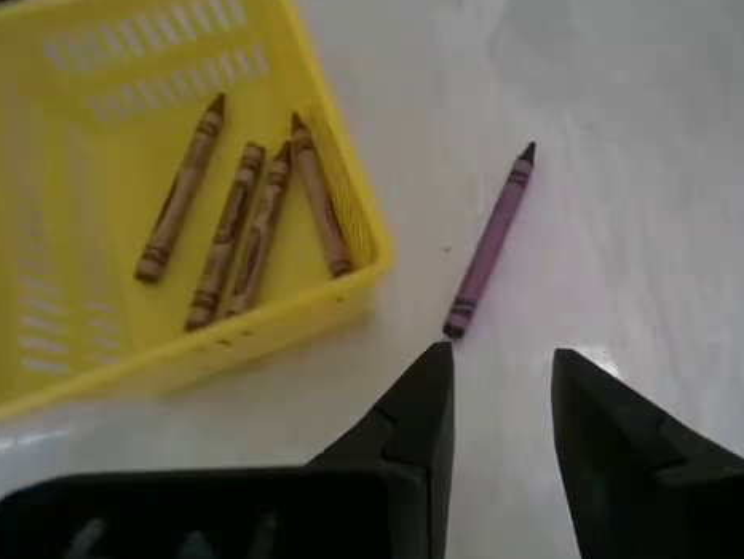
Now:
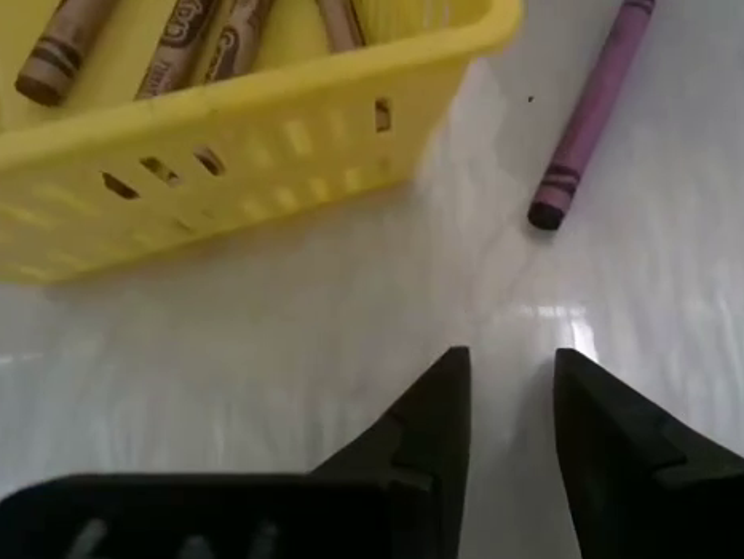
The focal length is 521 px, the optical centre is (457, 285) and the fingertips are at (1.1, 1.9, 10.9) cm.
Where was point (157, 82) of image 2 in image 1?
[213, 266]
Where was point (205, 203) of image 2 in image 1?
[247, 347]
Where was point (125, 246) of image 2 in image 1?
[205, 370]
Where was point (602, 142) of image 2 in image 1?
[492, 281]
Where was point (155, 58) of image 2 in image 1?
[211, 251]
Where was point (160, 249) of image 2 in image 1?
[224, 368]
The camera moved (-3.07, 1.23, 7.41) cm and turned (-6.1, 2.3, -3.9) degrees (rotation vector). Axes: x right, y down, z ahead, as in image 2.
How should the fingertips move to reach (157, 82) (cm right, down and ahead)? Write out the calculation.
Match in image 1: (213, 266)
Lens distortion: small
With the camera's turn undone = (213, 266) rotated by (6.1, -2.3, 3.9) degrees = (188, 191)
Disparity in y = 191 - 82 = 109 px
Pixels from centre = 191 - 285 = -94 px
Depth = (focal length · move down - pixels from centre · move ahead) / disparity = (521 · 1.23 - (-94) · 7.41) / 109 = (640.83 - (-696.54)) / 109 = 1337.37 / 109 = 12.3 cm
Right of the camera ≈ -7.2 cm
Down from the camera ≈ -4.9 cm
Offset = (right, down, depth) - fingertips = (-7.2, -4.9, 12.3) - (1.1, 1.9, 10.9) = (-8.3, -6.8, 1.4) cm
Between the fingers? no
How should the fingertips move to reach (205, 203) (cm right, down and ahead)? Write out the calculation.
Match in image 1: (247, 347)
Lens distortion: small
With the camera's turn undone = (247, 347) rotated by (6.1, -2.3, 3.9) degrees = (222, 277)
Disparity in y = 277 - 203 = 74 px
Pixels from centre = 277 - 285 = -8 px
Depth = (focal length · move down - pixels from centre · move ahead) / disparity = (521 · 1.23 - (-8) · 7.41) / 74 = (640.83 - (-59.28)) / 74 = 700.11 / 74 = 9.5 cm
Right of the camera = (x - centre x) · depth / focal length = (205 - 457) · 9.5 / 521 = -4.6 cm
Down from the camera = (y - centre y) · depth / focal length = (203 - 285) · 9.5 / 521 = -1.5 cm
Offset = (right, down, depth) - fingertips = (-4.6, -1.5, 9.5) - (1.1, 1.9, 10.9) = (-5.7, -3.4, -1.4) cm
Between the fingers? no
